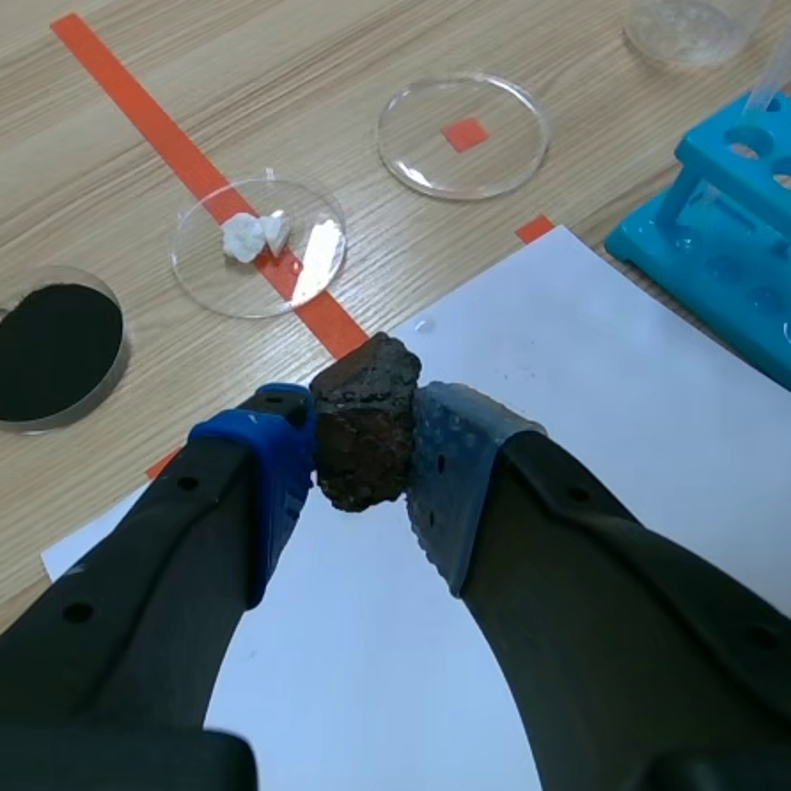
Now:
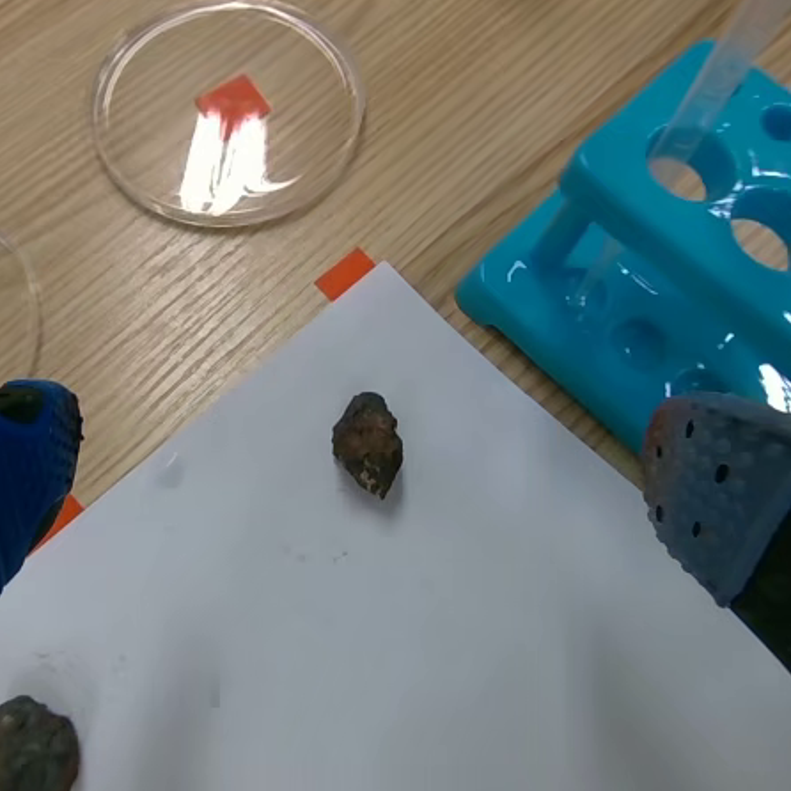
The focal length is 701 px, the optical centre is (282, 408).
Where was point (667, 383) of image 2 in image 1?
[742, 293]
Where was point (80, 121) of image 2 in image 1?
[370, 137]
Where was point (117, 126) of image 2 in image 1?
[393, 141]
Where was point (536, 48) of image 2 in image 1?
[663, 109]
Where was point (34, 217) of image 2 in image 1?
[342, 187]
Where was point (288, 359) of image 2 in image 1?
[498, 271]
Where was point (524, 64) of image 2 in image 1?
[654, 118]
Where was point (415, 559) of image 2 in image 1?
[576, 382]
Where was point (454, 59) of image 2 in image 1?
[608, 113]
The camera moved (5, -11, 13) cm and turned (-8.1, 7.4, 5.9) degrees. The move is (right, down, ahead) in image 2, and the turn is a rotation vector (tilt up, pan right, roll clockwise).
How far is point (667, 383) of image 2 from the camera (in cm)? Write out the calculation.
In image 1: (742, 293)
Lens distortion: small
Corrected for the turn = (742, 293) rotated by (8.1, -7.4, -5.9) degrees = (618, 159)
Disparity in y = 159 - 383 = -224 px
Pixels from centre = 159 - 408 = -249 px
Depth = (focal length * move down - pixels from centre * move ahead) / disparity = (701 * (-11) - (-249) * 13) / (-224) = (-7711 - (-3237)) / (-224) = -4474 / (-224) = 20.0 cm
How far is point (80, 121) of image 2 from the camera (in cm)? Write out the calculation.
In image 1: (370, 137)
Lens distortion: small
Corrected for the turn = (370, 137) rotated by (8.1, -7.4, -5.9) degrees = (247, 14)
Disparity in x = 247 - 80 = 167 px
Pixels from centre = 247 - 282 = -35 px
Depth = (focal length * move right - pixels from centre * move ahead) / disparity = (701 * 5 - (-35) * 13) / 167 = (3505 - (-455)) / 167 = 3960 / 167 = 23.7 cm
